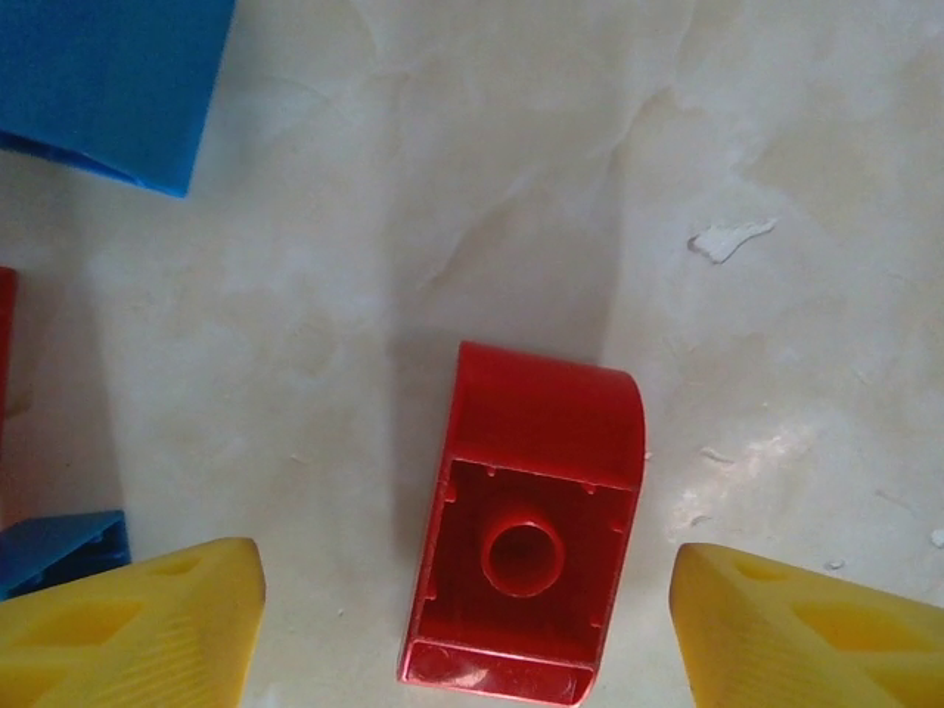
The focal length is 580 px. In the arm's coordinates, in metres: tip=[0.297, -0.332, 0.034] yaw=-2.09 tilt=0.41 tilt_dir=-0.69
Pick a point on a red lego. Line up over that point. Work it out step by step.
Red lego: pixel (539, 483)
Going straight down, the gripper lands at: (466, 566)
Error right in the picture ≈ 0.012 m
Error up in the picture ≈ 0.014 m
Picture right, in the arm's axes = (cos(yaw), sin(yaw)) = (cos(-2.09), sin(-2.09)) = (-0.496, -0.868)
Picture up, in the arm's axes = (-sin(yaw), cos(yaw)) = (0.868, -0.496)
Move = error right · picture right + error up · picture up = 0.012 · (-0.496, -0.868) + 0.014 · (0.868, -0.496) = (0.006, -0.017) m
Goal = tip + move = (0.297, -0.332) + (0.006, -0.017) = (0.303, -0.349) m
Length of the move = √(0.006² + (-0.017)²) = 0.018 m
Lined up before the move (within 0.02 m)? 0.018 < 0.02, so yes
